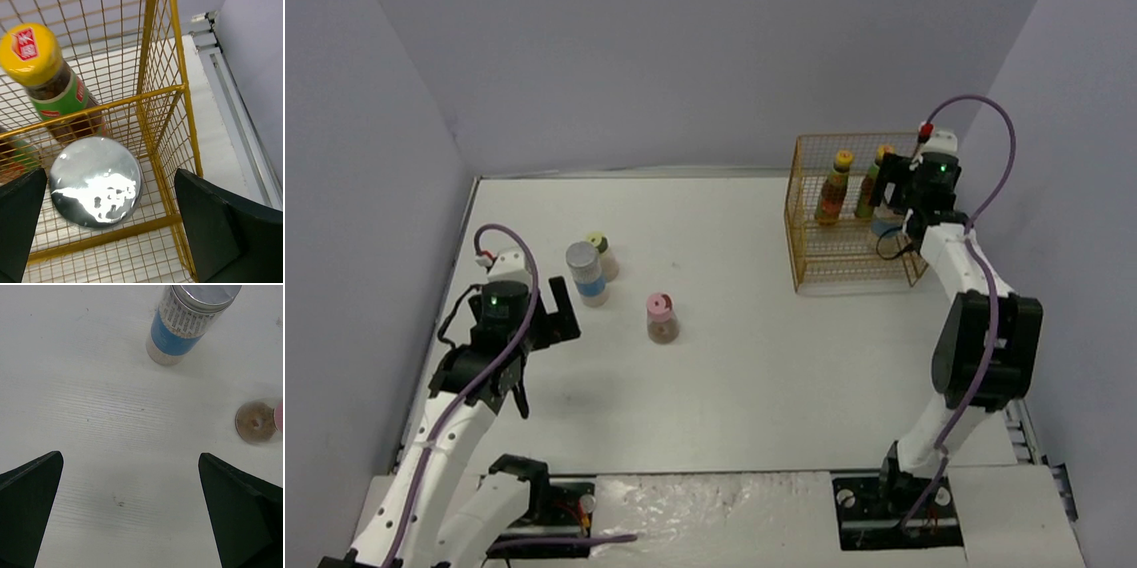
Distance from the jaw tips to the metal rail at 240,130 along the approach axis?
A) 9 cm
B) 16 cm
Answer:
B)
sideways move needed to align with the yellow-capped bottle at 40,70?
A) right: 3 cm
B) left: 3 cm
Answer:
B)
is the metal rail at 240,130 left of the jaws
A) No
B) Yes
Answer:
A)
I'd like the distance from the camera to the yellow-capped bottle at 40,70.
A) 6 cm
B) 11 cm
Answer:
B)
